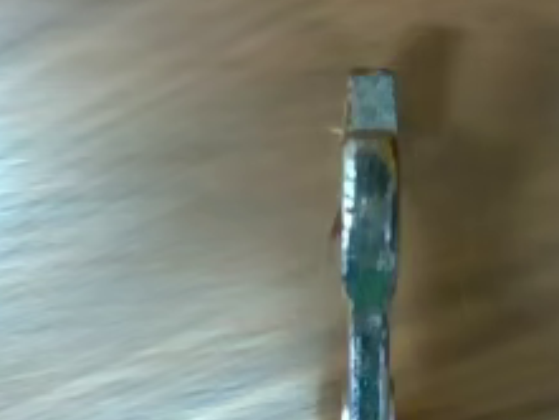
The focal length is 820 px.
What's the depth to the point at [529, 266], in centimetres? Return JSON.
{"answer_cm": 8.6}

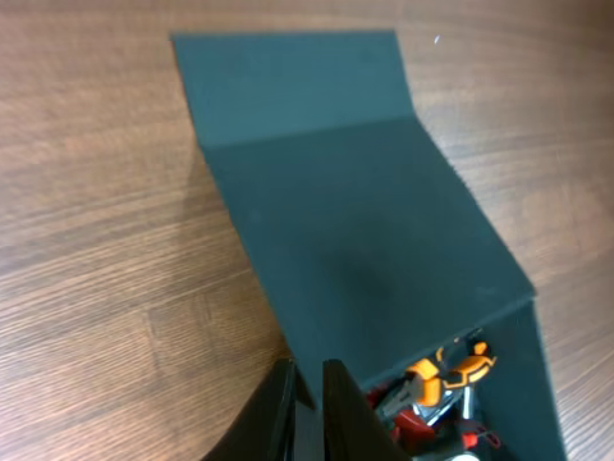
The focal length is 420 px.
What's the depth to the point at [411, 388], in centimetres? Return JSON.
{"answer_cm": 28.2}

